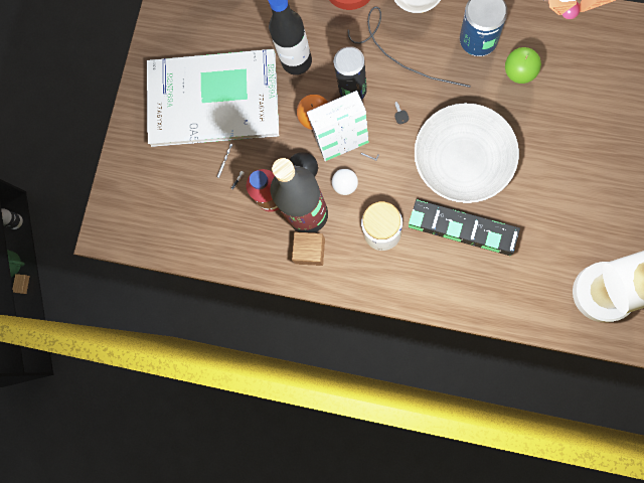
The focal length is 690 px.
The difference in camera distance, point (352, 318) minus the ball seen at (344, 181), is seventy-three centimetres.
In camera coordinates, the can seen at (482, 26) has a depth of one hundred nineteen centimetres.
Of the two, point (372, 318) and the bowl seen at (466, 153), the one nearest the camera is the bowl seen at (466, 153).
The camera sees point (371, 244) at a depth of one hundred twenty centimetres.
